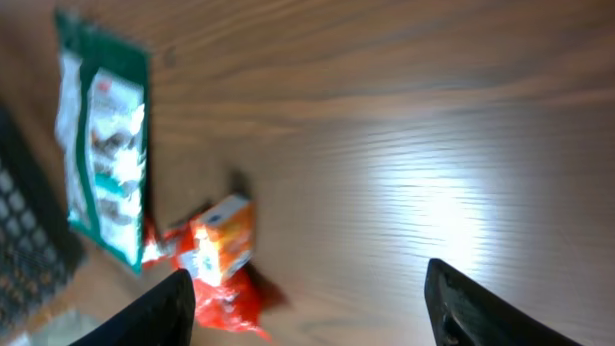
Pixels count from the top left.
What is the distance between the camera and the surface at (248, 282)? 34.8 cm
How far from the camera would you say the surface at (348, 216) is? 25.2 cm
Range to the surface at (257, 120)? 25.2 cm
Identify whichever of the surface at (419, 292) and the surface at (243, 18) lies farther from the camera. the surface at (419, 292)
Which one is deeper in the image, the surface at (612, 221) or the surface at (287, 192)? the surface at (287, 192)
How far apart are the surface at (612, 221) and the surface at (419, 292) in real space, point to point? 12.8 cm
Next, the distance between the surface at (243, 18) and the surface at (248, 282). 25.9 cm
